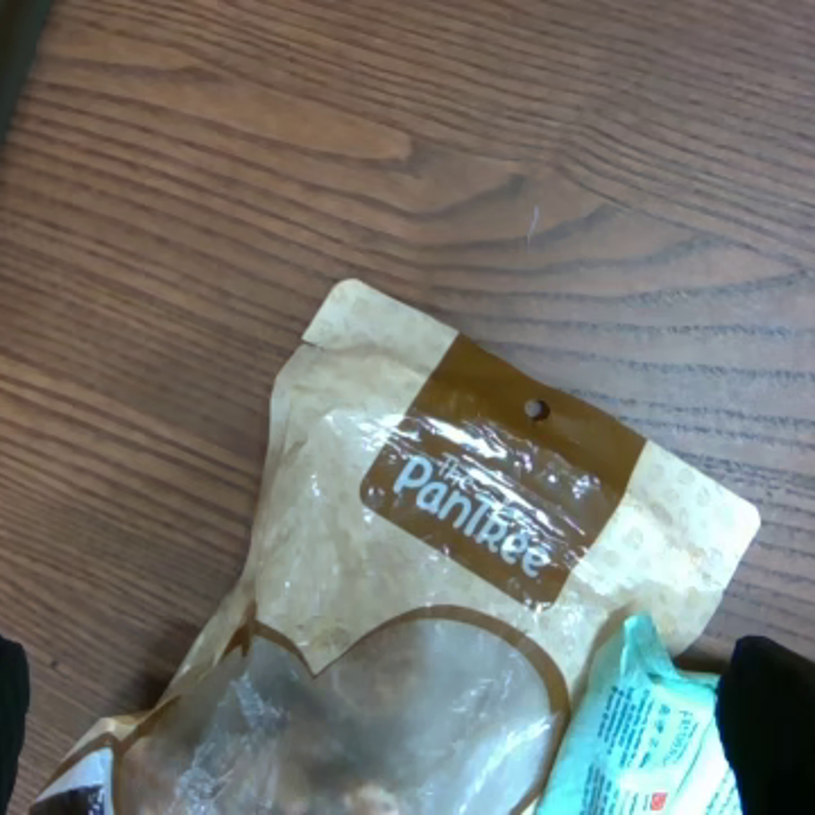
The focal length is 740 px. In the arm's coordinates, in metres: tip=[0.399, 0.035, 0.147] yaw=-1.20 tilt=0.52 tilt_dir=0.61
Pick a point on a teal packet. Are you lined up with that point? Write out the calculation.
Teal packet: pixel (641, 761)
Where the gripper would land: (417, 539)
Offset right in the image ≈ 0.064 m
Offset up in the image ≈ -0.060 m
Image right, in the arm's axes = (cos(yaw), sin(yaw)) = (cos(-1.20), sin(-1.20)) = (0.362, -0.932)
Image up, in the arm's axes = (-sin(yaw), cos(yaw)) = (0.932, 0.362)
Move = offset right × image right + offset up × image up = 0.064 × (0.362, -0.932) + (-0.060) × (0.932, 0.362) = (-0.033, -0.081) m
Target = tip + move = (0.399, 0.035) + (-0.033, -0.081) = (0.366, -0.046) m
Length of the move = √((-0.033)² + (-0.081)²) = 0.087 m
Lined up (within 0.02 m)? 0.087 ≥ 0.02, so no
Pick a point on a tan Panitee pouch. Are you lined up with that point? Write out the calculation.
Tan Panitee pouch: pixel (481, 524)
Where the gripper would land: (417, 539)
Offset right in the image ≈ 0.019 m
Offset up in the image ≈ 0.004 m
Image right, in the arm's axes = (cos(yaw), sin(yaw)) = (cos(-1.20), sin(-1.20)) = (0.362, -0.932)
Image up, in the arm's axes = (-sin(yaw), cos(yaw)) = (0.932, 0.362)
Move = offset right × image right + offset up × image up = 0.019 × (0.362, -0.932) + 0.004 × (0.932, 0.362) = (0.011, -0.016) m
Target = tip + move = (0.399, 0.035) + (0.011, -0.016) = (0.410, 0.019) m
Length of the move = √(0.011² + (-0.016)²) = 0.019 m
Lined up (within 0.02 m)? 0.019 < 0.02, so yes
